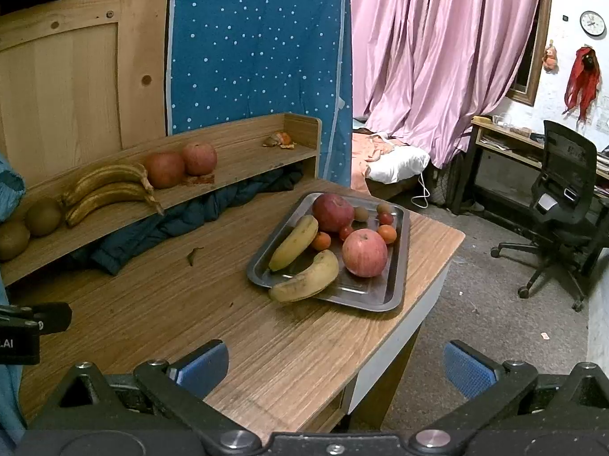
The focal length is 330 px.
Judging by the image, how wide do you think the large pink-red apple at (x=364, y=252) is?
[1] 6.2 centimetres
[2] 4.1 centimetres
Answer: 1
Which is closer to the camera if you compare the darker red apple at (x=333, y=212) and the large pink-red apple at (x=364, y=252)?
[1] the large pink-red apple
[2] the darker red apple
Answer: 1
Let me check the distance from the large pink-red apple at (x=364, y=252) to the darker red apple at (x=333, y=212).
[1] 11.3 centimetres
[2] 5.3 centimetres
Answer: 1
